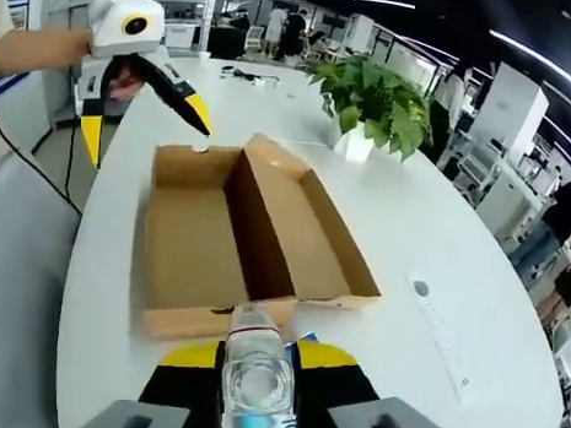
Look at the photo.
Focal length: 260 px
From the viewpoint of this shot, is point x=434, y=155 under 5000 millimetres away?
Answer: Yes.
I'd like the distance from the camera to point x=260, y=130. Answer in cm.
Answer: Estimated at 72.0 centimetres.
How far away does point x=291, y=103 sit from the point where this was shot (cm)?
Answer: Approximately 100.1 centimetres.
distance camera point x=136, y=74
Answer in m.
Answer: Roughly 0.228 metres.
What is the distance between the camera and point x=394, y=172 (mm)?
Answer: I'd say 781 millimetres.
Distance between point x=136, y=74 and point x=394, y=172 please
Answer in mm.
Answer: That's roughly 759 millimetres.
